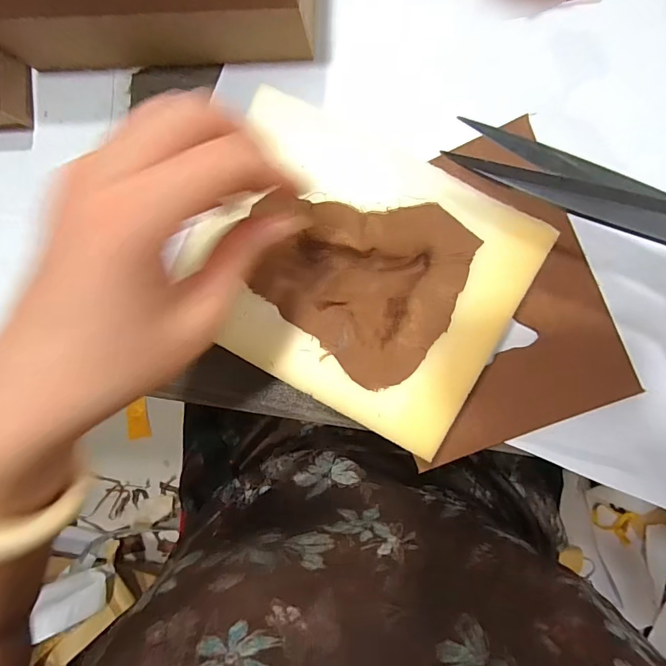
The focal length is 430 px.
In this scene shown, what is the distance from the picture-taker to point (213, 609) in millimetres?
181

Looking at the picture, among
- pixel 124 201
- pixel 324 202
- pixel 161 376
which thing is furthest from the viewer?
pixel 324 202

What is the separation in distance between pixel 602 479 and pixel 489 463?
13.2 centimetres

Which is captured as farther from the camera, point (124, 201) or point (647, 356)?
point (647, 356)

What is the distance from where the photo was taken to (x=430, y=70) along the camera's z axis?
0.285 metres

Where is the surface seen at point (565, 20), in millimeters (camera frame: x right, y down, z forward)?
(144, -195, 268)

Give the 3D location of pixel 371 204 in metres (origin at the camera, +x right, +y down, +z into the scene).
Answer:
(0.022, -0.074, 0.246)

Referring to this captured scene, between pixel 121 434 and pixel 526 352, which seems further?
pixel 121 434

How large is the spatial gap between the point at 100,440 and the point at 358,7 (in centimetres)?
119.0

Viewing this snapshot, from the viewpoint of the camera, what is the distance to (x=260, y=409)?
309mm

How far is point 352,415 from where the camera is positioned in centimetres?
25.3

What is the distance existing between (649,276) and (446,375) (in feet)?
0.490

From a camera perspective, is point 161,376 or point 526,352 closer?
point 161,376

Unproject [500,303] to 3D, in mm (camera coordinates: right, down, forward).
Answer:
(93, -16, 238)

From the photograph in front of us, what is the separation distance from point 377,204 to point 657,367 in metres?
0.204

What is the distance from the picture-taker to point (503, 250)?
0.234 m

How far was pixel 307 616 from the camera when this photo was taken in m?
0.181

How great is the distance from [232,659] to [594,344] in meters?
0.261

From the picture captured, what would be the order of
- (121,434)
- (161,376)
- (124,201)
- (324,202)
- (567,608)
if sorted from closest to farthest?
(124,201), (161,376), (567,608), (324,202), (121,434)

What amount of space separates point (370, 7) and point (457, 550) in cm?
33.7

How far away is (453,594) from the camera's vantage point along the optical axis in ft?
0.648

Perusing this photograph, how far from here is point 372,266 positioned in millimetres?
266

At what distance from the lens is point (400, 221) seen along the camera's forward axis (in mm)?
242
